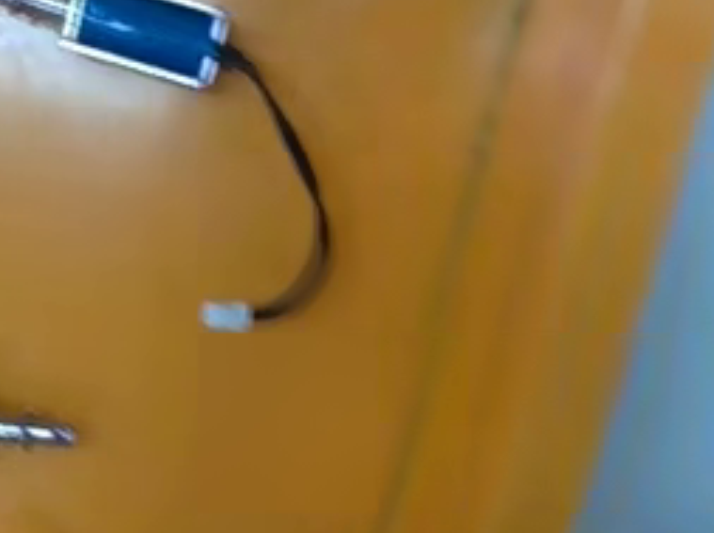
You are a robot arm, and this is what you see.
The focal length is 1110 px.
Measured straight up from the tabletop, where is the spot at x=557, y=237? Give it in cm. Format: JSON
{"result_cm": 7}
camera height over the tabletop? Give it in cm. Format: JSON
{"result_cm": 24}
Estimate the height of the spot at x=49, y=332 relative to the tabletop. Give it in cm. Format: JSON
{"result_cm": 0}
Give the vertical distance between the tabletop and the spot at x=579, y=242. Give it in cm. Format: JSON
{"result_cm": 7}
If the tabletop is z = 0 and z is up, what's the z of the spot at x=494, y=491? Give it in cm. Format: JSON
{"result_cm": 7}
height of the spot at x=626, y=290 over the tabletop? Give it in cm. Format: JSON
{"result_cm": 7}
